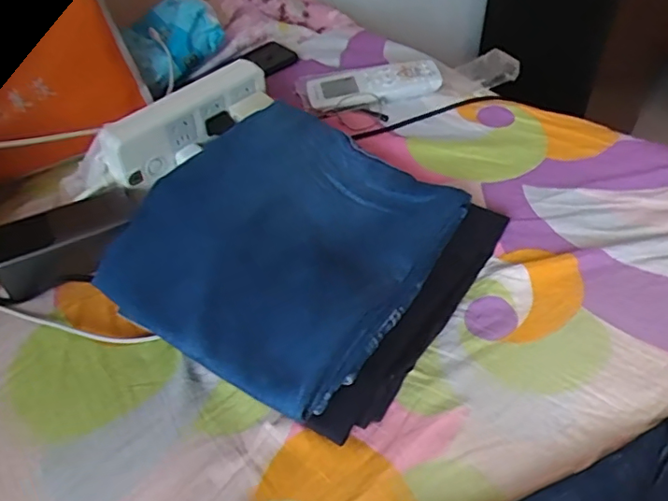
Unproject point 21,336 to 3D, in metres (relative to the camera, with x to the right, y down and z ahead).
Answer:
(-0.266, 0.074, 0.478)

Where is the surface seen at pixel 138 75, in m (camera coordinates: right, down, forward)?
(-0.222, -0.199, 0.638)

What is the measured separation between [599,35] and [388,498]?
1387 millimetres

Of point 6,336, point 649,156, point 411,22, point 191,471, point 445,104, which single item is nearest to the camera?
point 191,471

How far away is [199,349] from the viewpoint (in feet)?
1.325

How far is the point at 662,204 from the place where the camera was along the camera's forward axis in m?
0.518

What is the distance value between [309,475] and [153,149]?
13.26 inches

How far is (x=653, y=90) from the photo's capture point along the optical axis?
1369 mm

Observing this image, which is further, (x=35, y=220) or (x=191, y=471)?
(x=35, y=220)

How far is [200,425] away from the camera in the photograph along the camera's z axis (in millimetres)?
416

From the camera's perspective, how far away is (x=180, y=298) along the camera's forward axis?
424 mm

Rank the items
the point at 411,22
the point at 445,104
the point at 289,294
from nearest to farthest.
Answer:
1. the point at 289,294
2. the point at 445,104
3. the point at 411,22

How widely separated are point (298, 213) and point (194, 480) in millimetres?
226

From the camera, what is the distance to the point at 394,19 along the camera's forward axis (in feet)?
3.832

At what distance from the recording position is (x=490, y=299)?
0.474m

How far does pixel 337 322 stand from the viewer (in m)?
0.398

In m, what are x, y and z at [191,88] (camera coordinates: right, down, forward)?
(-0.143, -0.164, 0.566)

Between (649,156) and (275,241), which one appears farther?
(649,156)

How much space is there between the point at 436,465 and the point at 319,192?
0.249 metres

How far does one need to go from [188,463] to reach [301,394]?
0.344 feet

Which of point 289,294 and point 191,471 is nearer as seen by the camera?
point 191,471

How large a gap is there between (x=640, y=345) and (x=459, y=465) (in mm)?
175

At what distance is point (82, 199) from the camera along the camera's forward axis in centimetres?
52.6
